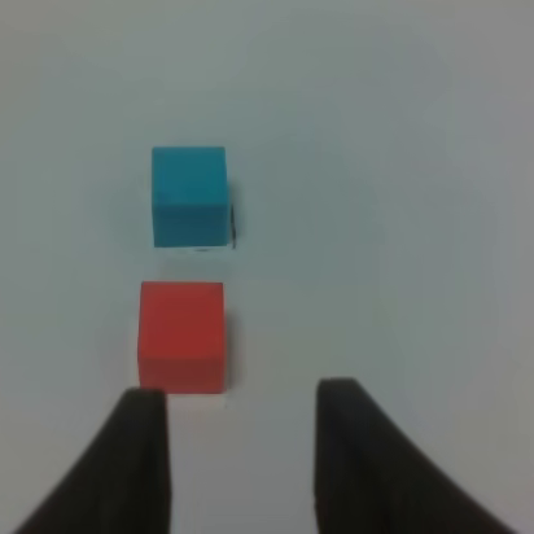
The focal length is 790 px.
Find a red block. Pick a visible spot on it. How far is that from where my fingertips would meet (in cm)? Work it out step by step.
Where the fingertips would meet: at (225, 420), depth ≈ 12.0 cm
Red block: at (182, 349), depth ≈ 35.9 cm
Ahead = object depth - fingertip depth = 35.9 - 12.0 = 23.9 cm
Right of the fingertips ≈ -1.5 cm
Down from the fingertips ≈ 2.7 cm
Total distance = sqrt(ahead^2 + right^2 + down^2) = sqrt(23.9^2 + (-1.5)^2 + 2.7^2) = 24.1 cm
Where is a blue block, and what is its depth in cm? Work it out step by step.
Location: (189, 183)
Edges: (191, 148), (191, 245)
Size in the image = 245 - 148 = 97 px
Physical size ≈ 5.4 cm
Depth = focal length * physical size / size in the image = 790 * 5.4 / 97 = 44.0 cm
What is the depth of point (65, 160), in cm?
47.3
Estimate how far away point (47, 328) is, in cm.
40.1
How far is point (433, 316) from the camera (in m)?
0.42
